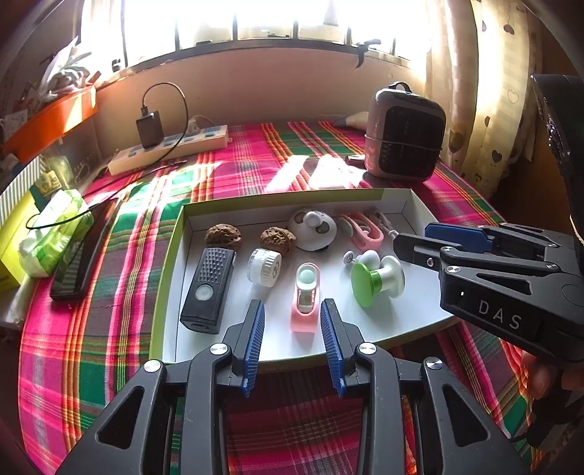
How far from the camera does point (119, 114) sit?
35.8cm

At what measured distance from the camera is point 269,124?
45.9cm

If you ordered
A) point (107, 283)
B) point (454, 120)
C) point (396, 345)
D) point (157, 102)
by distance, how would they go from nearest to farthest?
point (396, 345) → point (107, 283) → point (454, 120) → point (157, 102)

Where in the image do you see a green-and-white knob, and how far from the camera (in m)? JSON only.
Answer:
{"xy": [375, 280], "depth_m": 0.152}

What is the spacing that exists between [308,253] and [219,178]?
0.573 feet

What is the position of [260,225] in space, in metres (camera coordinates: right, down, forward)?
(-0.031, -0.022, 0.221)

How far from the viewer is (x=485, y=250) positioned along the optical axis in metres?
0.111

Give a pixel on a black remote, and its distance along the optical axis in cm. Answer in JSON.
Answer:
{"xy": [209, 288], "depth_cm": 14.7}

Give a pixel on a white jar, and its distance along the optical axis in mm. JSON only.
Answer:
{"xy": [264, 267], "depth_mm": 158}

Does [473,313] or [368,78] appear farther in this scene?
[368,78]

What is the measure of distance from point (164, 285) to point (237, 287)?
0.059 m

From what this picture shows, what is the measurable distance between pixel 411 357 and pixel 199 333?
0.519ft

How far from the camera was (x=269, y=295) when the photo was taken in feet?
0.561

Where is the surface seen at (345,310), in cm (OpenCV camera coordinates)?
(4.0, 4.7, 16.4)

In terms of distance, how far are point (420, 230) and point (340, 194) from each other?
0.311 feet

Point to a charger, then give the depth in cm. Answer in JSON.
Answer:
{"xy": [149, 129], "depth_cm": 31.4}

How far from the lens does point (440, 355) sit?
0.135m

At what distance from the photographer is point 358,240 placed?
0.200m

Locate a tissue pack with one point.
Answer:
[54, 230]

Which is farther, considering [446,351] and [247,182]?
[247,182]

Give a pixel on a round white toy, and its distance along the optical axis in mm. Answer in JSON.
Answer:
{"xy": [311, 230], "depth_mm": 195}

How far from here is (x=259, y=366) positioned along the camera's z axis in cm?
10.9

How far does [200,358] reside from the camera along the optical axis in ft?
0.235
